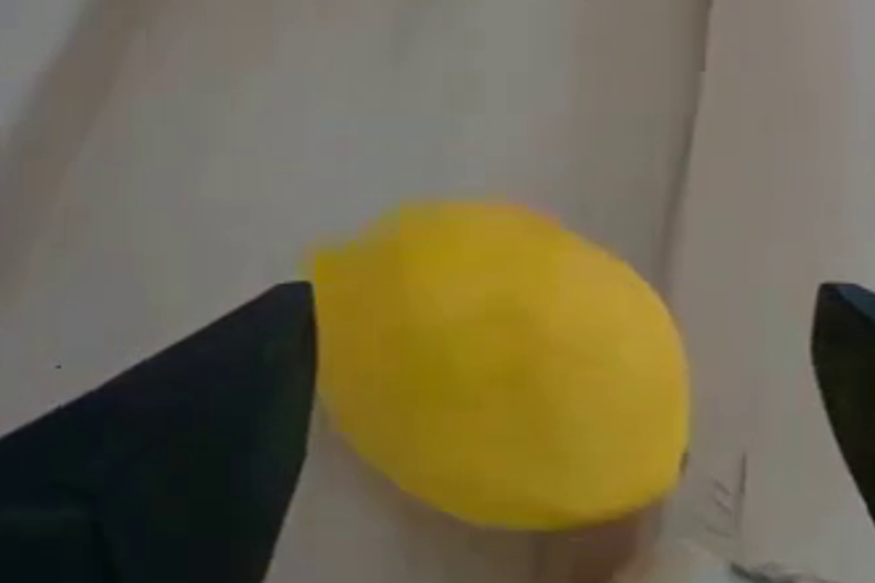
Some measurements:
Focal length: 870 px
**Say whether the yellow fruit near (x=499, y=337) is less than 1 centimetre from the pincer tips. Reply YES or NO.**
NO

